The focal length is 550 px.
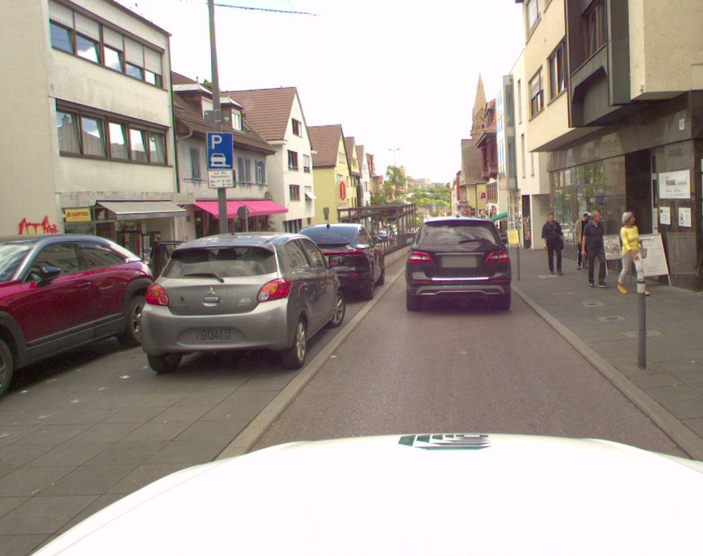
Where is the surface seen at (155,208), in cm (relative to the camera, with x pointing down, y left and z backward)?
(-260, 709, -2175)

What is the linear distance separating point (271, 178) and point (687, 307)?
36.9 metres

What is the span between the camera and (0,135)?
1918cm

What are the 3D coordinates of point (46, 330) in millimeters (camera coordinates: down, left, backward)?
(495, 3080, -6366)

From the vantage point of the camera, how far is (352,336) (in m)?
7.80

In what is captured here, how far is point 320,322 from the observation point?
7.41 m

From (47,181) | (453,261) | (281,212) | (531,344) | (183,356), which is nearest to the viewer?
(183,356)

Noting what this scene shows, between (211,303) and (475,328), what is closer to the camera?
(211,303)

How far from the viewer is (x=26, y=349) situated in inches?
241

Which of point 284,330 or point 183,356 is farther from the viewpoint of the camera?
point 183,356

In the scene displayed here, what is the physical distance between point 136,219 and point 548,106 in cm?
1688

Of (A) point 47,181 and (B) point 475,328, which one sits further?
(A) point 47,181

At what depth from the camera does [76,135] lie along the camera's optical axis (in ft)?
67.5

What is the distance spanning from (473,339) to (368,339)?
142 cm

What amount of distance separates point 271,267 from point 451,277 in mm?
4020

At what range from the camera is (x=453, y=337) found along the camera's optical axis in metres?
7.46

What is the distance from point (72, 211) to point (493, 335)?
1636 cm

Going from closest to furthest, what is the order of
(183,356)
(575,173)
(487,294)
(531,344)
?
(183,356)
(531,344)
(487,294)
(575,173)

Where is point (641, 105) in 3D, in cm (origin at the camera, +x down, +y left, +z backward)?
(-356, -613, -1055)

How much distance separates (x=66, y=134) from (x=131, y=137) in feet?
12.7

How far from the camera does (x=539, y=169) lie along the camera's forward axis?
81.6 feet

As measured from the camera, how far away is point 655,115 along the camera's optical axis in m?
10.4

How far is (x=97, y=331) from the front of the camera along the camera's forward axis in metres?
7.16
